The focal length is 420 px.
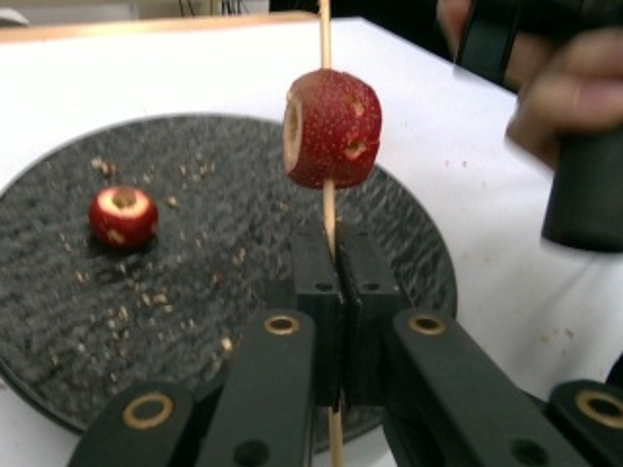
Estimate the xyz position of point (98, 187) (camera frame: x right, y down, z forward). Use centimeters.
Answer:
(-10.8, -2.3, 20.6)

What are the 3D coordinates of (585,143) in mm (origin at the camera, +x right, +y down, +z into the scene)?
(78, -26, 125)

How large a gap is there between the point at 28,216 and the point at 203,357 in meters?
0.101

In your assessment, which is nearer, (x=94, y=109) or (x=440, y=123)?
(x=94, y=109)

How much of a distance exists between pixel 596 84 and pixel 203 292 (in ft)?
0.505

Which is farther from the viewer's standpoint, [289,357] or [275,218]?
[275,218]

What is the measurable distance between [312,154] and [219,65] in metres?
0.336

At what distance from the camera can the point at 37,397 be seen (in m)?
0.121

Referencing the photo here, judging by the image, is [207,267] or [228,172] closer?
[207,267]

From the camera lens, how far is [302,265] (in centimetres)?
8.5

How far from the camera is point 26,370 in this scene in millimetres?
127

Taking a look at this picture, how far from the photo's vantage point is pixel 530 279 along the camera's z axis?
9.66 inches

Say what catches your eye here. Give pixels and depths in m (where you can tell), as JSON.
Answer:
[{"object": "loose fruit", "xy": [123, 215], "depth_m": 0.178}, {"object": "thin wooden skewer", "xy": [329, 207]}, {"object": "dark round plate", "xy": [49, 322], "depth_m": 0.146}]

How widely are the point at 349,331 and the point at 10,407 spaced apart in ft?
0.431

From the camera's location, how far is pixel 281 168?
0.834 feet

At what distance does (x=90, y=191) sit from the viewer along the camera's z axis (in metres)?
0.203

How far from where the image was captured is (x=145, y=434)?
5.1 centimetres

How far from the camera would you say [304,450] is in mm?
48
